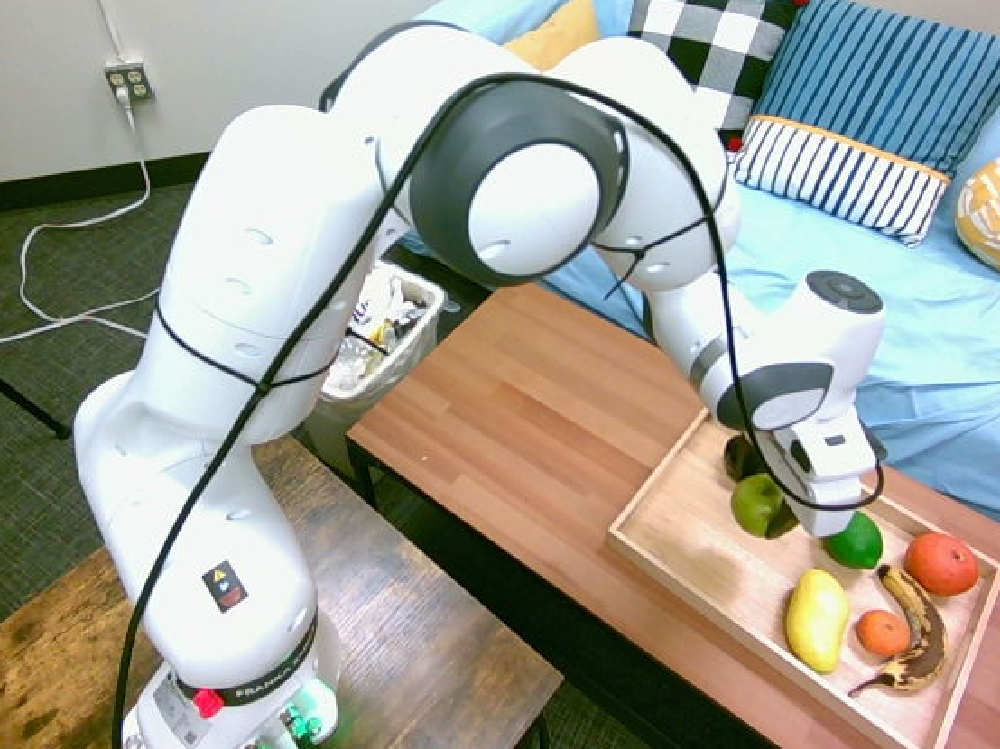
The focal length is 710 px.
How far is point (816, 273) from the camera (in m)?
0.653
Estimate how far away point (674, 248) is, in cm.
47.1
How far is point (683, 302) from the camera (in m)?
0.694
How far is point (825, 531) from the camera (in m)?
0.714
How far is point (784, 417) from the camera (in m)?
0.642
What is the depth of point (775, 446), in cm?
77.6
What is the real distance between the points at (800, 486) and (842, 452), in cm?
6.8
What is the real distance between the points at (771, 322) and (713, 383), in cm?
7.5
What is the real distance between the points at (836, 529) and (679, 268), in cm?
40.6
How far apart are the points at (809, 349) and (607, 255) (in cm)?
25.1
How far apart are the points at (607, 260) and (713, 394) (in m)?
0.216
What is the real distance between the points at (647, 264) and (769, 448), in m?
0.414
